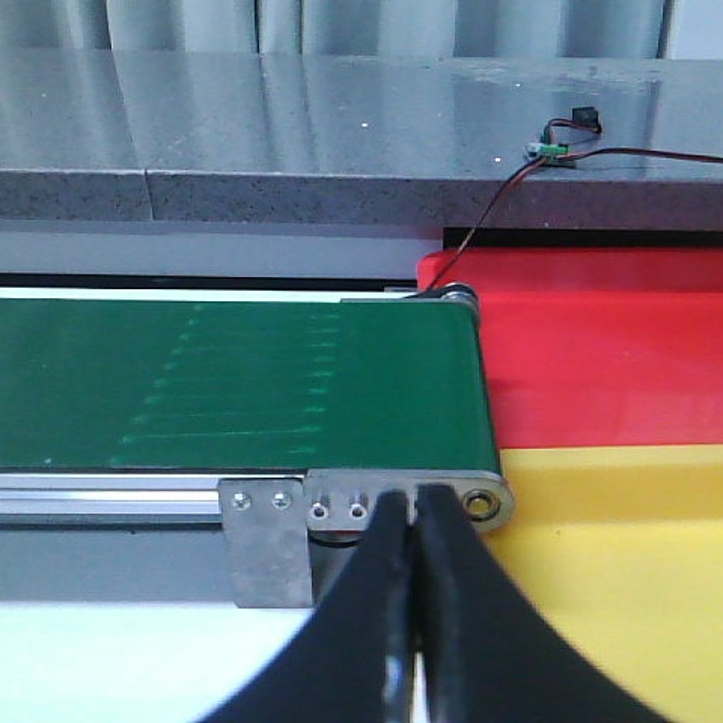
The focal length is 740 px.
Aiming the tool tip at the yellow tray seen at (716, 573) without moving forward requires 13.2 centimeters right and 14.1 centimeters down.
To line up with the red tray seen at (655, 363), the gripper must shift right.
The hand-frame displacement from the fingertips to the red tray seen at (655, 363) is 15.9 centimeters right, 11.7 centimeters down and 36.6 centimeters forward.
